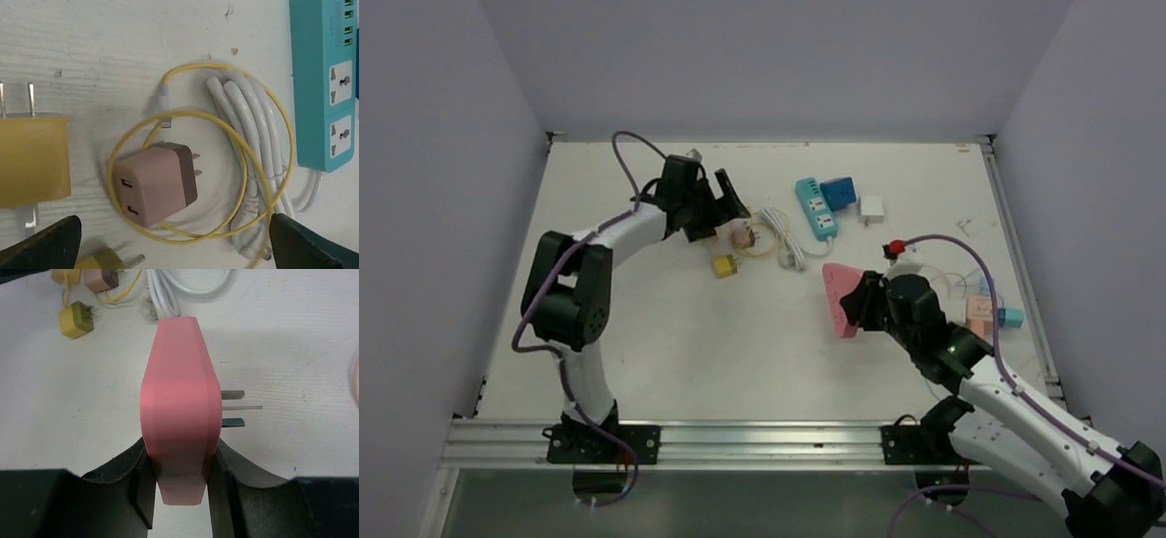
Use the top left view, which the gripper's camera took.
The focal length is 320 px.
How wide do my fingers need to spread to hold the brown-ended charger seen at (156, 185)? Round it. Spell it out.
Five centimetres

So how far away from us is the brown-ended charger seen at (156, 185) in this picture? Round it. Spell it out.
Nineteen centimetres

